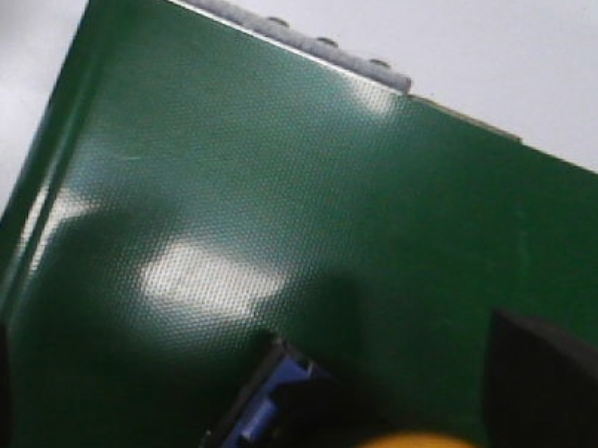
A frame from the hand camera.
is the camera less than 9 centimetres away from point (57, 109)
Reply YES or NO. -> NO
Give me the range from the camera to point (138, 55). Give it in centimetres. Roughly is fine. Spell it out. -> sixteen centimetres
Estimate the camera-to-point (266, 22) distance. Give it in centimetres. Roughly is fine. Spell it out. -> seventeen centimetres
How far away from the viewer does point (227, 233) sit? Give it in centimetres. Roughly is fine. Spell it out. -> seventeen centimetres
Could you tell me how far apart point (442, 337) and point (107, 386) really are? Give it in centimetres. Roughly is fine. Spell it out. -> eight centimetres
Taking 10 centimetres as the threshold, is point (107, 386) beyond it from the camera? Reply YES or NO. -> YES
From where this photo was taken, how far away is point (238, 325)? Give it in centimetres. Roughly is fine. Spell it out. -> seventeen centimetres
